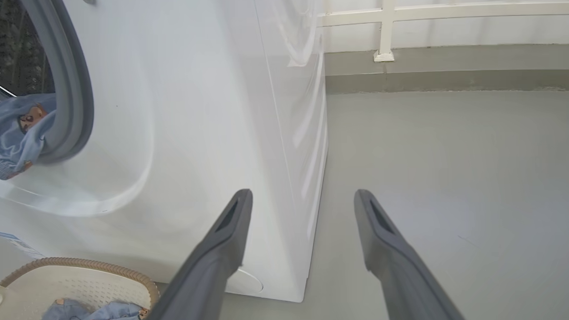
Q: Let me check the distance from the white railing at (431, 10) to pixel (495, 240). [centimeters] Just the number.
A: 69.6
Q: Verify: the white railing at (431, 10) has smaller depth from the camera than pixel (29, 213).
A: no
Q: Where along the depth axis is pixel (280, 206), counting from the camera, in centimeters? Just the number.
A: 25.5
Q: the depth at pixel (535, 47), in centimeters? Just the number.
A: 82.5
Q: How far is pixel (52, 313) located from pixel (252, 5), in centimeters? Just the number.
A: 55.9
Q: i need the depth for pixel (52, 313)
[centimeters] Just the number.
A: 41.6
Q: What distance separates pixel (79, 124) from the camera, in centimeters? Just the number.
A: 24.5
